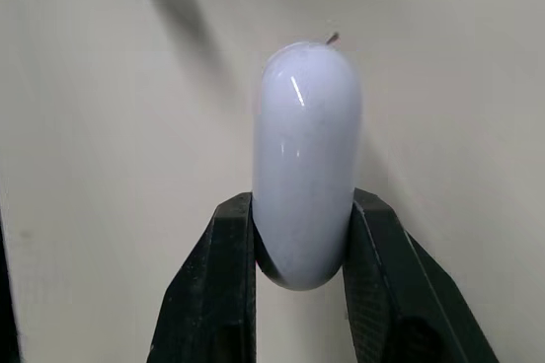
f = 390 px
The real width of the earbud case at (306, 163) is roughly 2 cm.
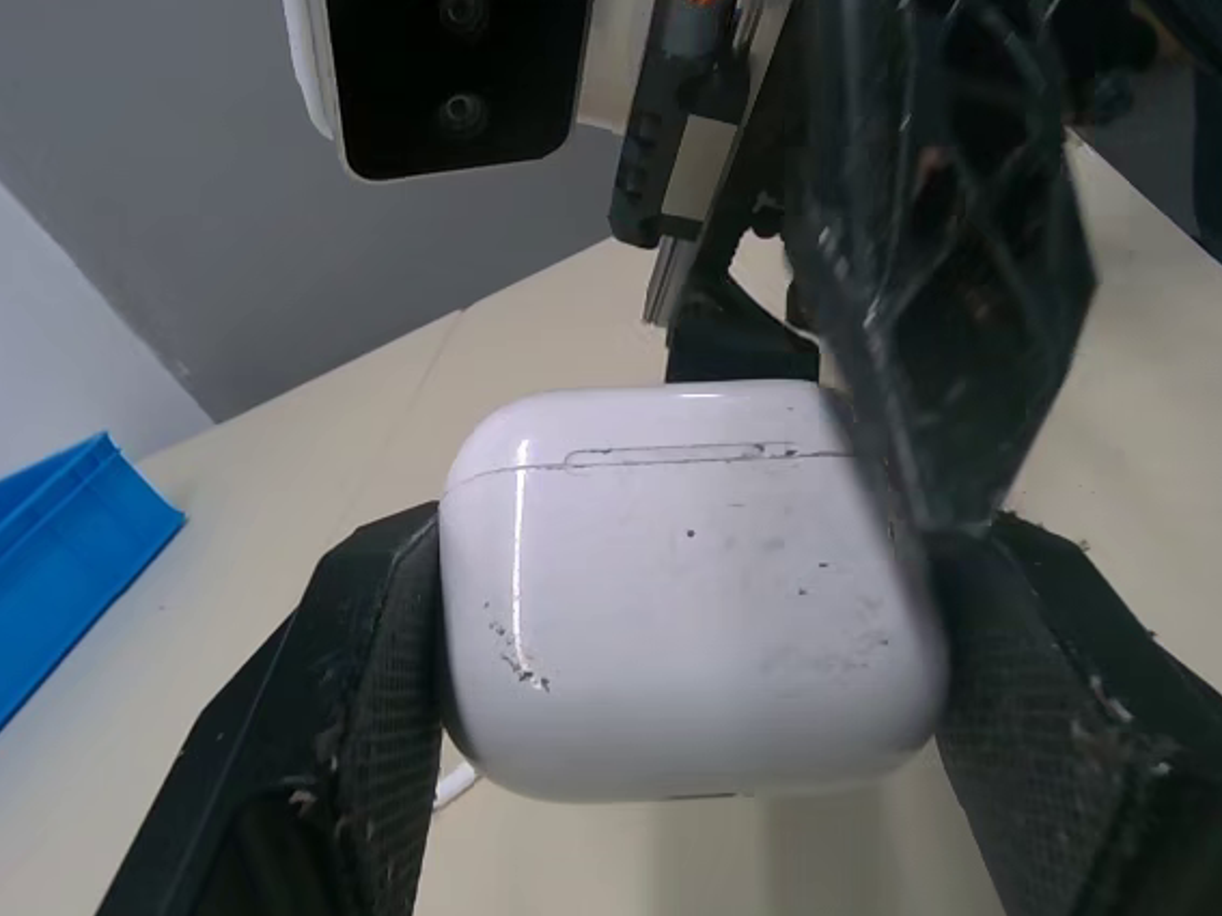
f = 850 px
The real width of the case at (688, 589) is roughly 4 cm.
